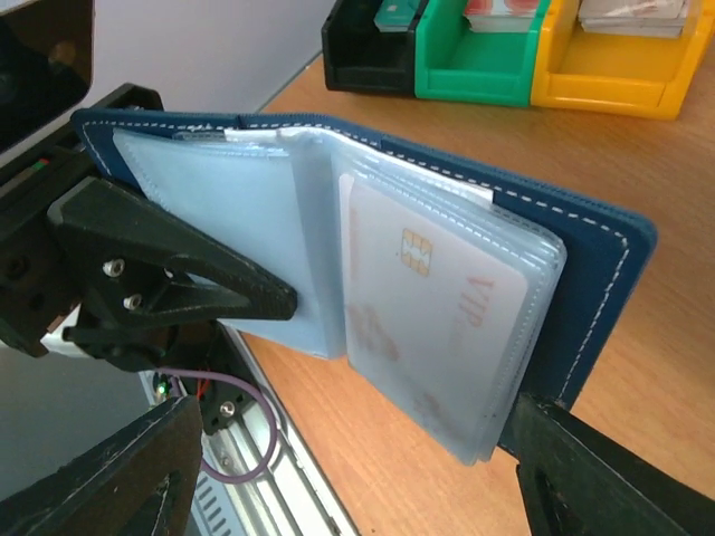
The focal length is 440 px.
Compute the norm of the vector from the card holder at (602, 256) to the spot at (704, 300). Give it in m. 0.330 m
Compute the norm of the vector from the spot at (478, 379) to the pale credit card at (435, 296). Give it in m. 0.025 m
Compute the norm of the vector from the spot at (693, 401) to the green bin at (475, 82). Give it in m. 0.328 m
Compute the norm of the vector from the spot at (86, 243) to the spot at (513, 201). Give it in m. 0.128 m
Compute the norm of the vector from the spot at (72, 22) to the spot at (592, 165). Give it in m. 0.407 m
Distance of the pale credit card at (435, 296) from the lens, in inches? 4.3 in
